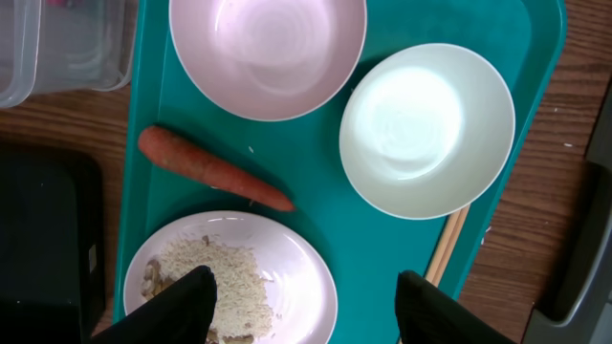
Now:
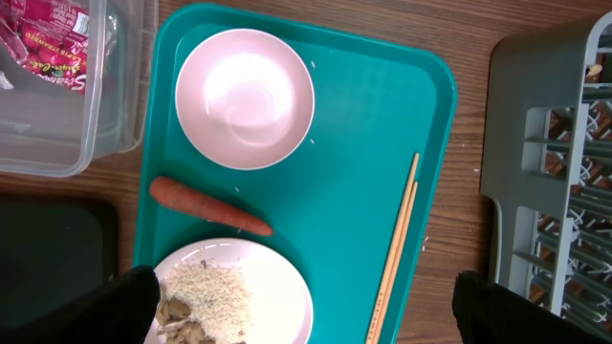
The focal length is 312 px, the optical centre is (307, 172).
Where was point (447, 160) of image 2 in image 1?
[530, 128]
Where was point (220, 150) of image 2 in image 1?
[230, 94]
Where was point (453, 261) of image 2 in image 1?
[518, 259]
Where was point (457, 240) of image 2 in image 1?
[528, 234]
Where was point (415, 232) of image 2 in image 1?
[477, 219]
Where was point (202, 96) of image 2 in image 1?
[209, 20]
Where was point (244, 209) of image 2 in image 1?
[259, 176]
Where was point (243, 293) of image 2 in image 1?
[252, 279]
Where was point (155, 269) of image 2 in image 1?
[146, 243]
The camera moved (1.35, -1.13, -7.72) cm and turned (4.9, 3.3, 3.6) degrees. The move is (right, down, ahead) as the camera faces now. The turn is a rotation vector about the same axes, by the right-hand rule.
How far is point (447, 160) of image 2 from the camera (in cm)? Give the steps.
Match in image 1: (530, 128)
Lens distortion: small
Without the rotation = (530, 128) rotated by (-4.9, -3.3, -3.6) degrees = (500, 143)
Disparity in x = 500 - 447 = 53 px
Pixels from centre = 500 - 307 = 193 px
Depth = (focal length * move right - pixels from centre * move ahead) / disparity = (312 * 1.35 - 193 * (-7.72)) / 53 = (421.2 - (-1489.96)) / 53 = 1911.16 / 53 = 36.1 cm
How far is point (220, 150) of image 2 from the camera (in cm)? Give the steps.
Match in image 1: (230, 94)
Lens distortion: small
Without the rotation = (230, 94) rotated by (-4.9, -3.3, -3.6) degrees = (208, 126)
Disparity in y = 126 - 150 = -24 px
Pixels from centre = 126 - 172 = -46 px
Depth = (focal length * move down - pixels from centre * move ahead) / disparity = (312 * (-1.13) - (-46) * (-7.72)) / (-24) = (-352.56 - 355.12) / (-24) = -707.68 / (-24) = 29.5 cm
